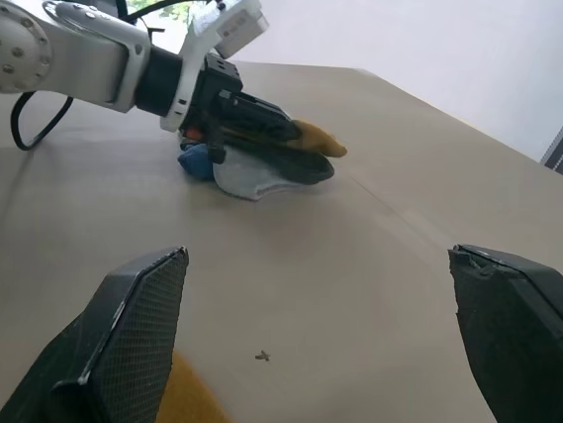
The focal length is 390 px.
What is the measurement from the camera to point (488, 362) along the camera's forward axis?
0.08m

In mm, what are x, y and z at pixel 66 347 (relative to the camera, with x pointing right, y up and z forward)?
(-34, -21, 61)

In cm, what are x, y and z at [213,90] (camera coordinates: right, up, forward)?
(-5.4, 9.6, 31.0)

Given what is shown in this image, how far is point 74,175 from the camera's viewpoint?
0.32 metres

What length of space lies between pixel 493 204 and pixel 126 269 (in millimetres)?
473

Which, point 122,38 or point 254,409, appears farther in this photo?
point 122,38

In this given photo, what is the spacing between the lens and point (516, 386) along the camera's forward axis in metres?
0.07

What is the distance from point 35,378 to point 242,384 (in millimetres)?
160

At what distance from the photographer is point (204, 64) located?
0.30m

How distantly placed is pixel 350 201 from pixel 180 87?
0.19m

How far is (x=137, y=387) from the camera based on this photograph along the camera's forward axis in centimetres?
6.8

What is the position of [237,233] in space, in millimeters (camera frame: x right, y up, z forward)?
(-34, -17, 308)

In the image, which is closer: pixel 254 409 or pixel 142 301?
pixel 142 301

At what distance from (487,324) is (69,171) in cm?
33.0

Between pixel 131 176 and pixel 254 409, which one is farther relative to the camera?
pixel 131 176

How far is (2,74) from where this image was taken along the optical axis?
9.57 inches

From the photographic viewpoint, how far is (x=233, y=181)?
0.35 meters

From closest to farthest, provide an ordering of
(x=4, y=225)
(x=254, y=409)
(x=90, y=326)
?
(x=90, y=326) < (x=254, y=409) < (x=4, y=225)

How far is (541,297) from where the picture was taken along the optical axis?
68mm

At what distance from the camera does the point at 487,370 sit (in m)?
0.08

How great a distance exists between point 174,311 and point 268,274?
0.610ft

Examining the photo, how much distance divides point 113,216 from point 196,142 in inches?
4.32

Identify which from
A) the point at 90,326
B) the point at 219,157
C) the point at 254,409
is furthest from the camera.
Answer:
the point at 219,157
